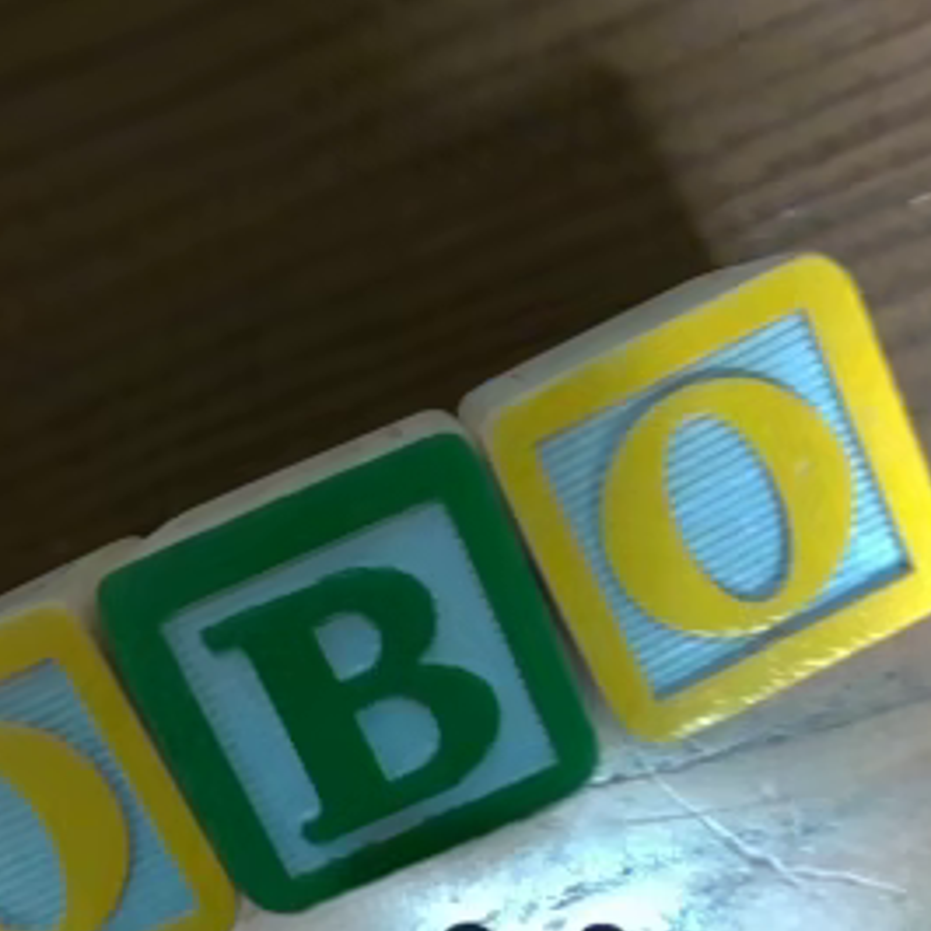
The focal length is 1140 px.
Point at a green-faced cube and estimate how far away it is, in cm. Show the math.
Position in the image: (323, 617)
Edges: (164, 746), (538, 586)
Size in the image = √((538 - 164)² + (746 - 586)²) = 407 px
Real size ≈ 3.0 cm
Depth = focal length · real size / size in the image = 1140 · 3.0 / 407 = 8.4 cm
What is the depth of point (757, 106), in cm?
10.9
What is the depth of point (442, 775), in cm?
8.7
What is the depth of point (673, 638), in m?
0.087
